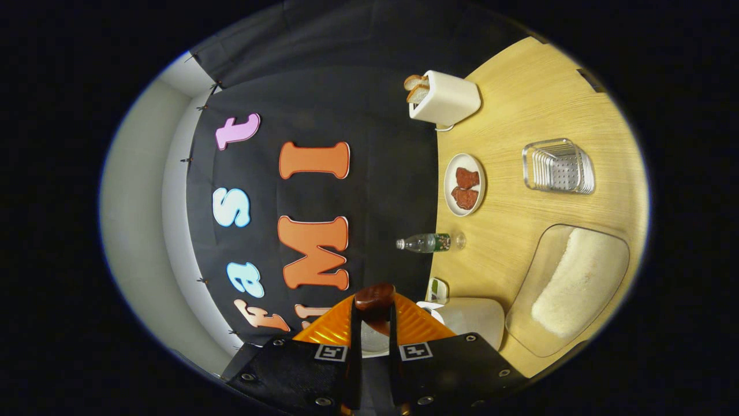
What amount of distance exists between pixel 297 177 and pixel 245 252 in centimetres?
46.9

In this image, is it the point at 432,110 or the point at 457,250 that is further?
the point at 457,250

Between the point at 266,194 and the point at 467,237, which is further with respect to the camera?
the point at 266,194

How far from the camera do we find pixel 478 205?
0.453 m

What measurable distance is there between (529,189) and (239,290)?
123.2 cm

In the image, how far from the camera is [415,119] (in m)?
0.713

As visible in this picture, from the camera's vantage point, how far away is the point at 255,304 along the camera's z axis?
0.729m

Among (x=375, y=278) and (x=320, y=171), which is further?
(x=375, y=278)

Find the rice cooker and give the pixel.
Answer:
(470,316)

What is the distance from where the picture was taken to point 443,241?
21.02 inches

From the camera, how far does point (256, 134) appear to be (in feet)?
2.140

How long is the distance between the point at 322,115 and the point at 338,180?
335mm

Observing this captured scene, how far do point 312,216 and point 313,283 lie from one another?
35.6 cm

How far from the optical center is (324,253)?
29.95 inches

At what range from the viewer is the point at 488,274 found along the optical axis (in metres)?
0.413

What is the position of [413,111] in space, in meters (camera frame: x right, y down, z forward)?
(0.128, -0.341, 0.471)

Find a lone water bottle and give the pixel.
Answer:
(427, 242)

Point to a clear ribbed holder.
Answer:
(559, 166)

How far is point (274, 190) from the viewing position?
70.2 cm

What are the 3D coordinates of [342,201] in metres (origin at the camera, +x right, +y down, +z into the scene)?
(-0.115, -0.046, 0.743)
